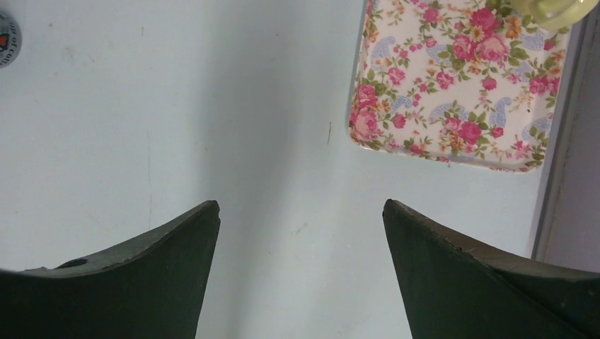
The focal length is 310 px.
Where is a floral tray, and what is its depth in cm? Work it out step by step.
Location: (459, 67)
Edge pixels: (358, 62), (556, 95)
Size in pixels = √((556 − 358)² + (95 − 62)²) = 201 px
Real size ≈ 21.2 cm
Distance = focal length × real size ÷ size in pixels = 310 × 21.2 ÷ 201 = 32.7 cm
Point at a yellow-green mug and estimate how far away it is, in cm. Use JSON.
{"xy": [550, 15], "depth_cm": 28.4}
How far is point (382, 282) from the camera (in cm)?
34.7
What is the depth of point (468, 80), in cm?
33.2
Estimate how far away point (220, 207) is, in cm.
34.6
